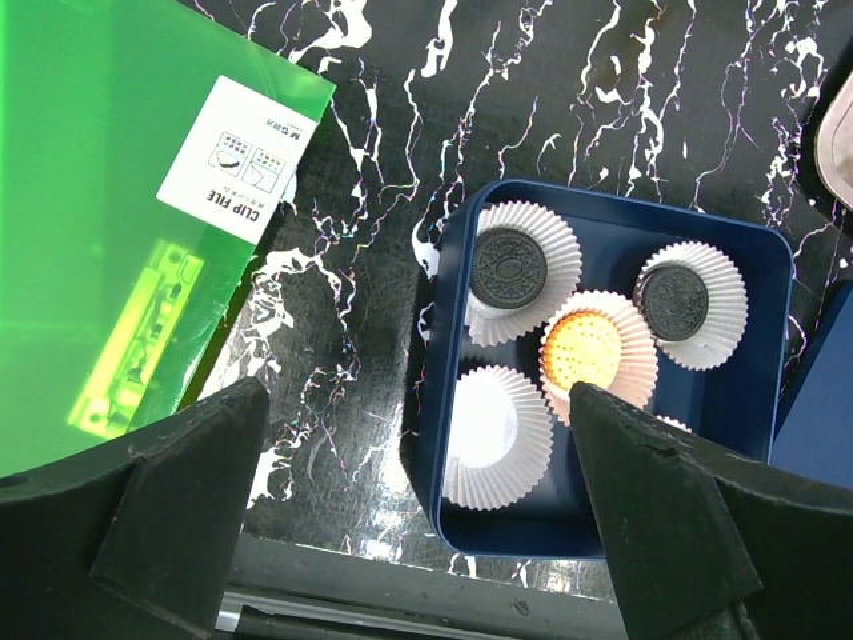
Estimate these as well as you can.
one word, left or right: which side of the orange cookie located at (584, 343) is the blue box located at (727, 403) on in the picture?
right
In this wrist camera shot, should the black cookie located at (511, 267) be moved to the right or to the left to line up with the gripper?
left
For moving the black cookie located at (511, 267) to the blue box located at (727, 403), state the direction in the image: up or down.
down
